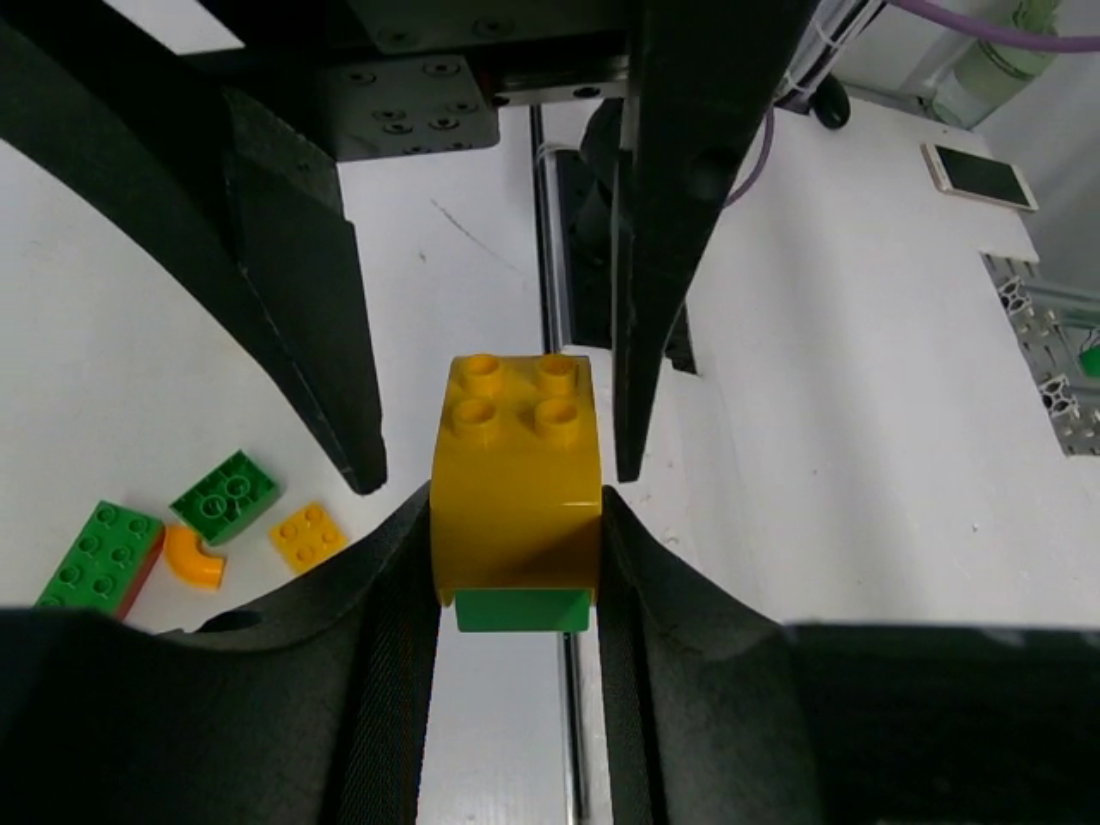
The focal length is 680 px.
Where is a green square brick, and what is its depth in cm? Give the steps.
Location: (487, 611)
Endpoints: (456, 611), (588, 611)
Size in the image = 588 − 456 = 132 px
Actual size ≈ 2.7 cm
Depth = focal length × actual size / size in the image = 680 × 2.7 / 132 = 13.9 cm
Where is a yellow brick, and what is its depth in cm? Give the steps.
Location: (518, 506)
Endpoints: (432, 479), (600, 479)
Size in the image = 600 − 432 = 168 px
Actual size ≈ 3.1 cm
Depth = focal length × actual size / size in the image = 680 × 3.1 / 168 = 12.5 cm
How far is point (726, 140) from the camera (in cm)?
9.2
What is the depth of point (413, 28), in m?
0.101
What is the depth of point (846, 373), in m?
0.596
